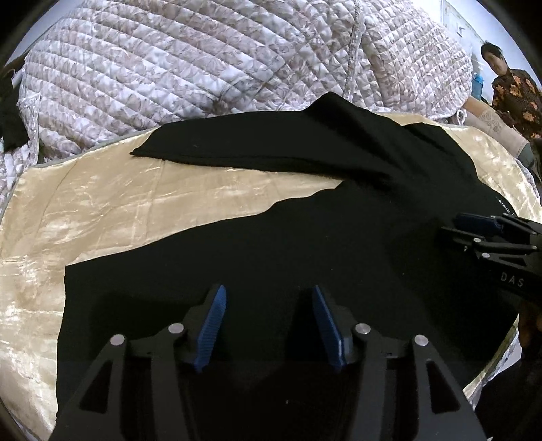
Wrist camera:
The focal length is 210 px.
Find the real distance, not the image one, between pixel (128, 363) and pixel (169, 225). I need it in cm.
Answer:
About 13.0 centimeters, straight-line.
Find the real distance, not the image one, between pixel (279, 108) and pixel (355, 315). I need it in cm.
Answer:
About 41.7 centimeters, straight-line.
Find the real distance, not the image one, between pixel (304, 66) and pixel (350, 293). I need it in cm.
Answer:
About 43.2 centimeters, straight-line.
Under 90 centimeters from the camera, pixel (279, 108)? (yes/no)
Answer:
yes
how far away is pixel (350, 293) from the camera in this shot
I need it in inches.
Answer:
Roughly 4.8 inches from the viewpoint.
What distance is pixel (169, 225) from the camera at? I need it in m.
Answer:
0.166 meters, roughly.
